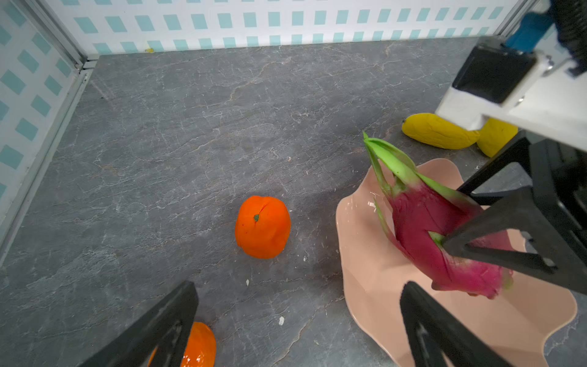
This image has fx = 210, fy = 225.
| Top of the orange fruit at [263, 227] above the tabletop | 6.6 centimeters |
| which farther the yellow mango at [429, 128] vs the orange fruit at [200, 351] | the yellow mango |
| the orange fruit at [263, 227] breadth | 6.4 centimeters |
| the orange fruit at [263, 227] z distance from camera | 23.3 centimeters |
